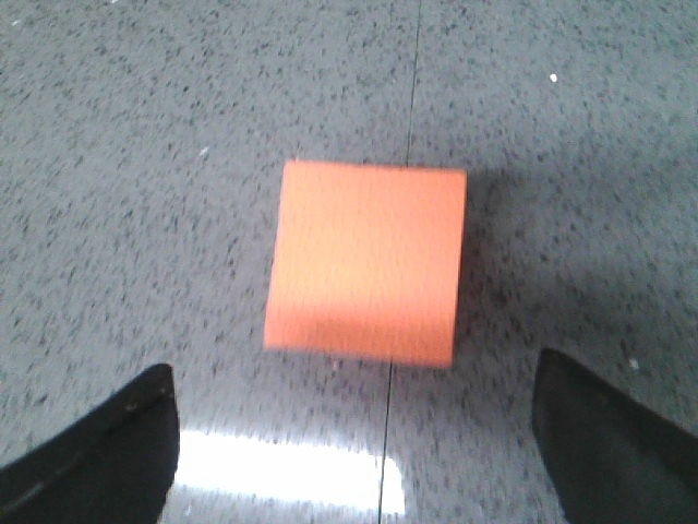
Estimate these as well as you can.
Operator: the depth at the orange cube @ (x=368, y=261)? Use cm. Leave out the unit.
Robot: 17.2
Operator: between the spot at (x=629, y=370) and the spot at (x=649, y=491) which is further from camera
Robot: spot at (x=629, y=370)
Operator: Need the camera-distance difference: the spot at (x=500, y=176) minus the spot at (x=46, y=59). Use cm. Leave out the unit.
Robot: -4.0
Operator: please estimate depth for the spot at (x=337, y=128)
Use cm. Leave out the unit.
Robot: 24.7
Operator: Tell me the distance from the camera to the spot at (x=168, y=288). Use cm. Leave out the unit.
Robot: 24.3
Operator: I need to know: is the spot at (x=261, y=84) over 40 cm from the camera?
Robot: Nope
